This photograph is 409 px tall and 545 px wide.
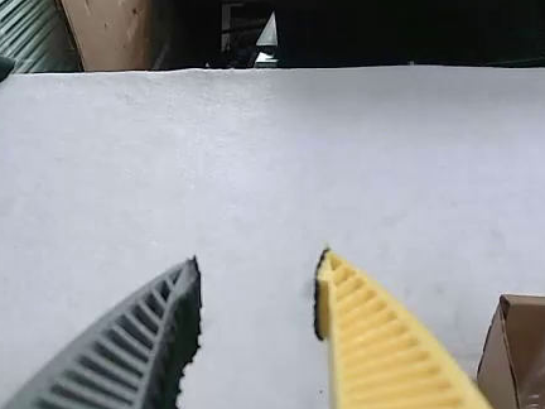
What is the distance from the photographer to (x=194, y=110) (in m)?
0.415

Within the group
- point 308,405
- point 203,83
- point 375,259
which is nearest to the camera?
point 308,405

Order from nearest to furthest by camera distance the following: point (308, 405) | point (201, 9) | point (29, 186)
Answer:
1. point (308, 405)
2. point (29, 186)
3. point (201, 9)

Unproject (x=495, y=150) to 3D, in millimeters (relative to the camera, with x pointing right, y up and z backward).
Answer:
(137, 33, -359)

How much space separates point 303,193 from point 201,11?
1.391 metres

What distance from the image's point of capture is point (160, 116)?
41.2cm

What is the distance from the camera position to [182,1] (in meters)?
1.465

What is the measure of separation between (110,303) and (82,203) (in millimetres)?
85

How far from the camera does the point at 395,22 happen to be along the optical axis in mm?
551

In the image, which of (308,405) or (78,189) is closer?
(308,405)

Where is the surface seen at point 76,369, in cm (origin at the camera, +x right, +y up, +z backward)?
(-3.2, -2.7, -9.4)

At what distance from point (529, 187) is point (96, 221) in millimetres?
250

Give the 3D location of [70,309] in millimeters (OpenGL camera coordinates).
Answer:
(-102, -53, -285)

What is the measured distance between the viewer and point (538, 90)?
405 millimetres

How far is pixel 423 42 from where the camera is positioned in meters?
0.564

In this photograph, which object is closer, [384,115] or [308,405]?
[308,405]

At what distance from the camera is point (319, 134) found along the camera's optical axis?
38.3 centimetres

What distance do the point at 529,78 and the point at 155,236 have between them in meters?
0.290

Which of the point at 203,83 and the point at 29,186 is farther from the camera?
the point at 203,83

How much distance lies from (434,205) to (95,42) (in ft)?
2.773

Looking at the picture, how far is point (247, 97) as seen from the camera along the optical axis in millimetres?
425

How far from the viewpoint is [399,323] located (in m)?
0.102

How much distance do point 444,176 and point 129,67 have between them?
37.03 inches
